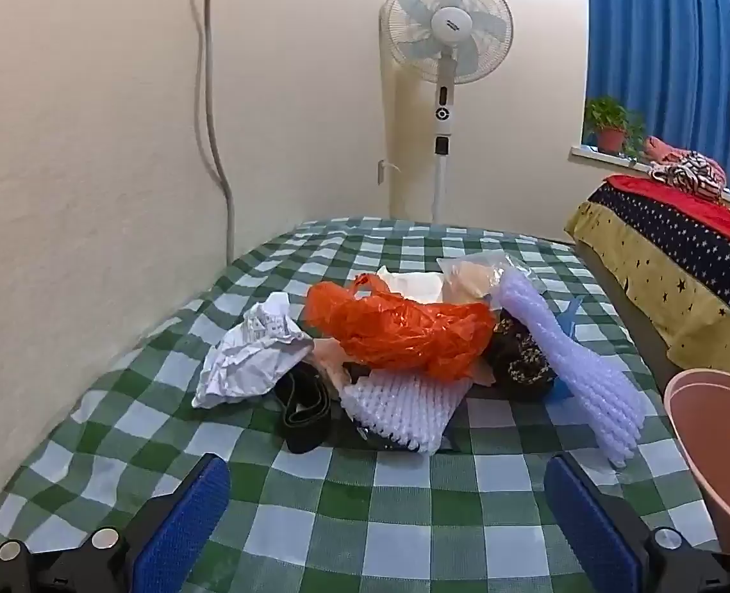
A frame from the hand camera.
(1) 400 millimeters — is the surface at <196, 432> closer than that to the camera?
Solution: yes
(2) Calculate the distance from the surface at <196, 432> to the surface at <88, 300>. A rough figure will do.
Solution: Roughly 149 millimeters.
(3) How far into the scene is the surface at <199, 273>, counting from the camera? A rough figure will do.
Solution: About 424 millimeters from the camera.
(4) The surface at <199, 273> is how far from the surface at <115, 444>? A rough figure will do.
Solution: The distance is about 251 millimeters.
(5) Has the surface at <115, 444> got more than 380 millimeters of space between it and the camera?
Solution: no
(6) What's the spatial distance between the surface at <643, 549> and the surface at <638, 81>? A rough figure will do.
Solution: Straight line: 2564 millimeters.
